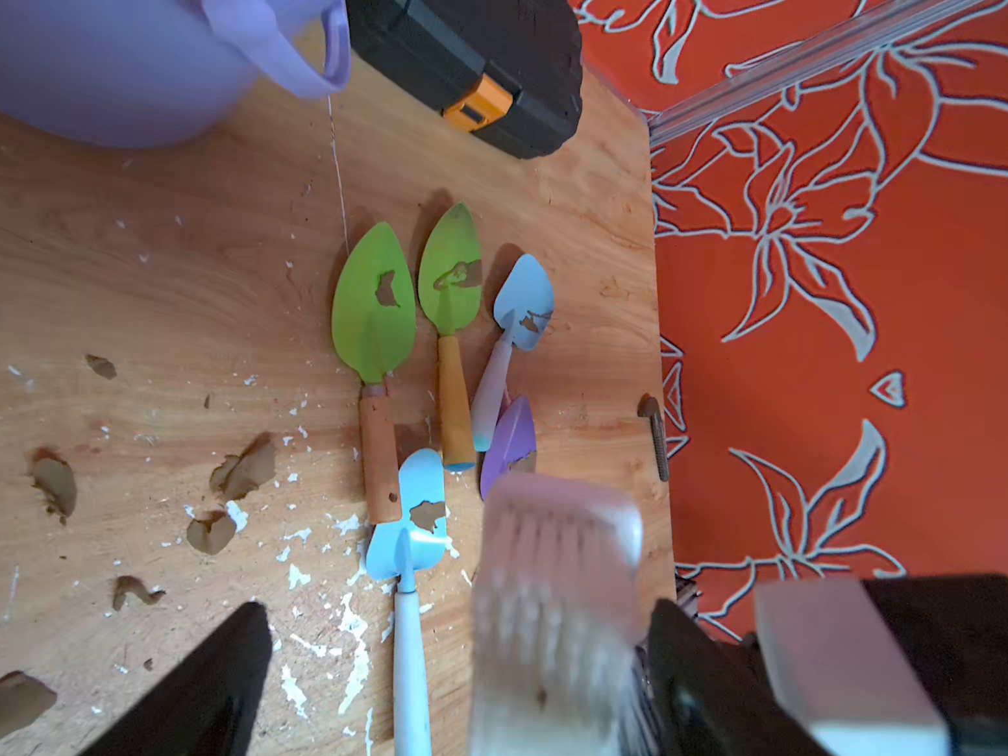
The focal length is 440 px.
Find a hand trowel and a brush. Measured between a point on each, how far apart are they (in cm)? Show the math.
Hand trowel: pixel (373, 301), depth ~ 32.0 cm
Brush: pixel (559, 701), depth ~ 8.3 cm
Difference in the image plane ~ 13.4 cm
Depth difference = 32.0 - 8.3 = 23.7 cm
Distance = sqrt(difference in the image plane**2 + depth difference**2) = sqrt(13.4**2 + 23.7**2) = 27.2 cm
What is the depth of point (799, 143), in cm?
63.0
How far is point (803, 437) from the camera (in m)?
0.624
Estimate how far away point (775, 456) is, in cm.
64.7
